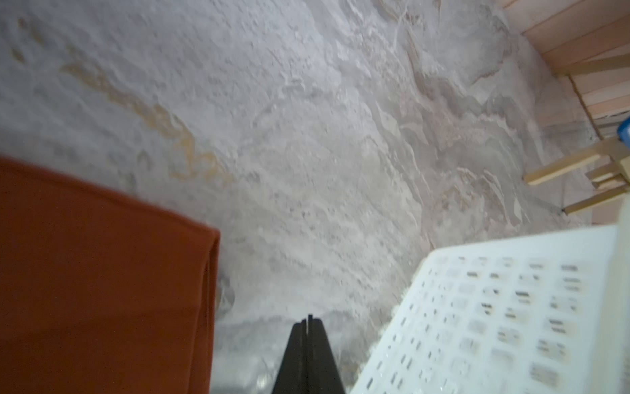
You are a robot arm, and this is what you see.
Camera-to-pixel x=464, y=149 range?
1. 227 millimetres
2. 505 millimetres
3. 339 millimetres
Answer: 1.
Could you estimate how far pixel x=230, y=382 is from the camera?
1. 454 millimetres
2. 110 millimetres
3. 224 millimetres
4. 54 millimetres
Answer: 2.
Depth estimate for pixel x=349, y=297, please.
1. 151 millimetres
2. 71 millimetres
Answer: 1.
